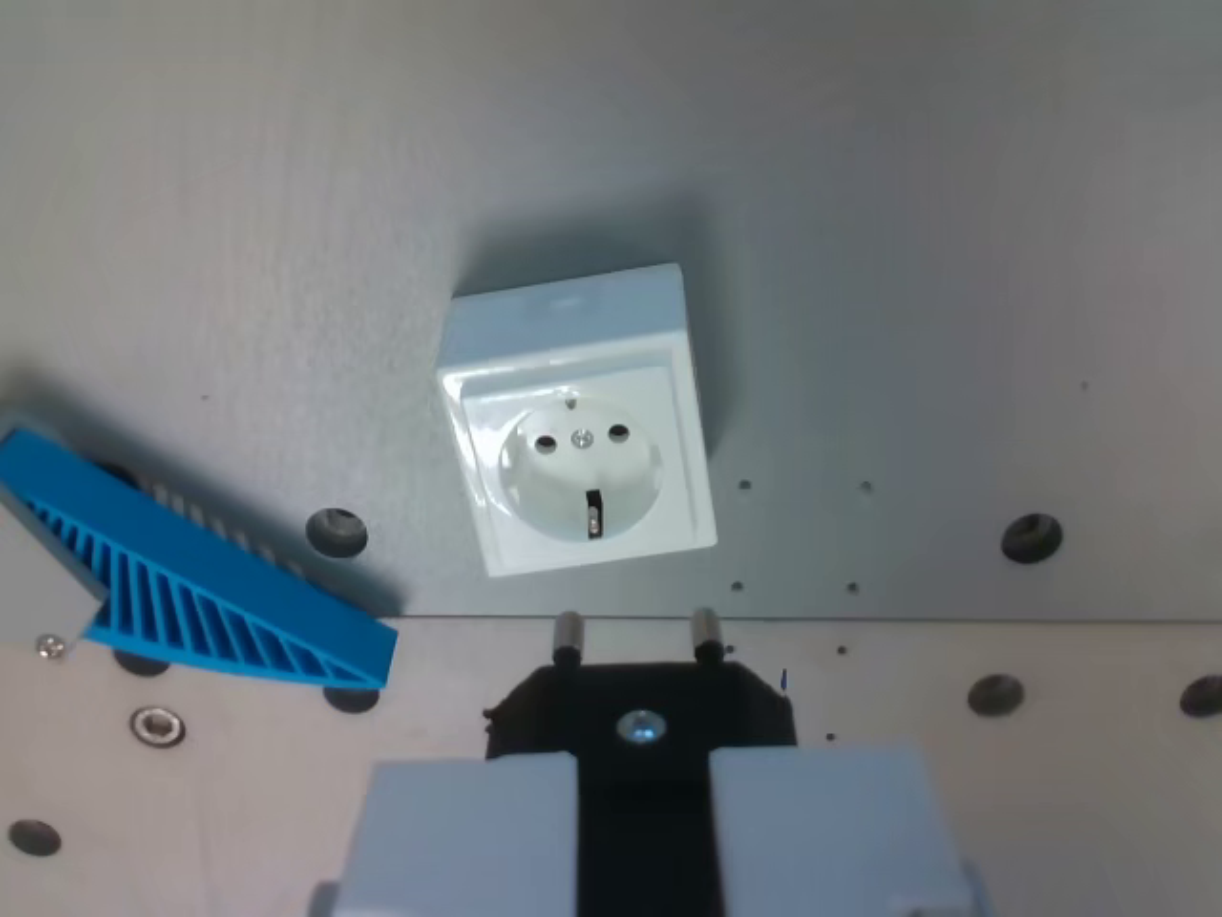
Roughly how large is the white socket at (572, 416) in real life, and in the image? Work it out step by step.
Physical size ≈ 7.4 cm
Edge pixels: (553, 283), (593, 561)
Size in pixels = √((593 - 553)² + (561 - 283)²) = 281 px
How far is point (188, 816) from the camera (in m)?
0.41
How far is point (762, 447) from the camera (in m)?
0.34
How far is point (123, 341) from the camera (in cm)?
32.1
